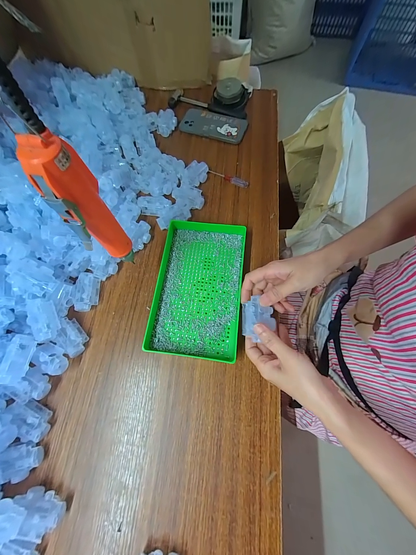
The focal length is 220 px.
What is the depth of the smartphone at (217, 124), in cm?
53.3
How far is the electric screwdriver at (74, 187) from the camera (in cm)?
22.7
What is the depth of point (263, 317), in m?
0.315
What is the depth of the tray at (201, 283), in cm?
38.3
